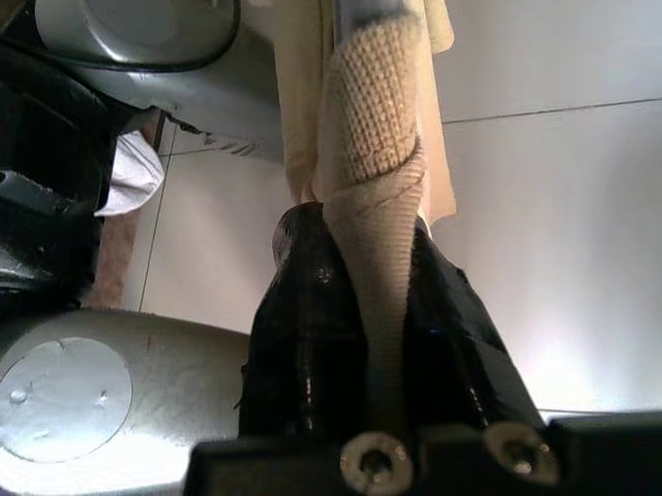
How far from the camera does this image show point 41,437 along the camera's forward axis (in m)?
0.168

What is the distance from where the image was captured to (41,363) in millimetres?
173

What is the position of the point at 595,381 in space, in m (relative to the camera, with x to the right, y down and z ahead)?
(0.383, 0.202, 0.603)

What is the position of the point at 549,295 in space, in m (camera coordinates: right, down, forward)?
(0.347, 0.083, 0.662)

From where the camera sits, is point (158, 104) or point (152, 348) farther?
point (158, 104)

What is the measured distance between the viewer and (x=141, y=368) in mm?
187

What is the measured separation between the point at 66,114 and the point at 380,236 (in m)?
0.234

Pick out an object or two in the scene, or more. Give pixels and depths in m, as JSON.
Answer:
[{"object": "knitted beige garment", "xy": [379, 155], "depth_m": 0.061}]

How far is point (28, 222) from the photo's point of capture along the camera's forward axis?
0.196 m

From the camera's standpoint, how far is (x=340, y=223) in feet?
0.210

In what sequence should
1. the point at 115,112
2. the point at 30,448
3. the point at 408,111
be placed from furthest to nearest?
the point at 115,112, the point at 30,448, the point at 408,111

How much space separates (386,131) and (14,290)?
20.2 cm

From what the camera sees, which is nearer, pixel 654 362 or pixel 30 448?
pixel 30 448

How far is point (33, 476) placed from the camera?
0.168 metres

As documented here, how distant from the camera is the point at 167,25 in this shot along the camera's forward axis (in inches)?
9.69

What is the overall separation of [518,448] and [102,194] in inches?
10.26

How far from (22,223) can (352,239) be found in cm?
19.6

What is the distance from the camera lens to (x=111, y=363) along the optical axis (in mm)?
181
